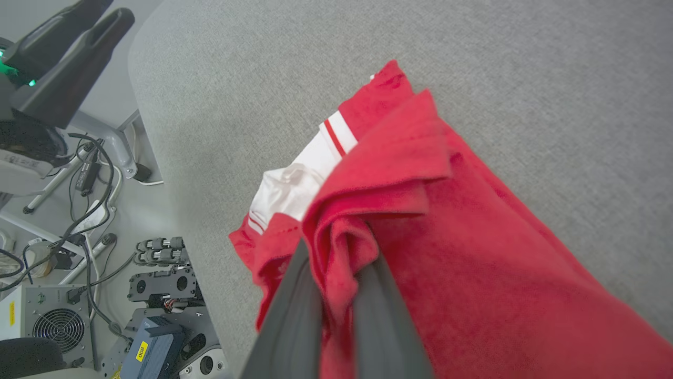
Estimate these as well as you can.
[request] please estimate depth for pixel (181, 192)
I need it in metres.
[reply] 0.263 metres
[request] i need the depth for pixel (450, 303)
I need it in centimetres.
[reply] 12.7 centimetres
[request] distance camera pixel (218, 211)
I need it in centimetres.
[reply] 23.3 centimetres
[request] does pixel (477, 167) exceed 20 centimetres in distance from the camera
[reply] no
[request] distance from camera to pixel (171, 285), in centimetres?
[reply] 46.1 centimetres
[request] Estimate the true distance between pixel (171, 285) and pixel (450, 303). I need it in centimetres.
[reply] 50.3 centimetres
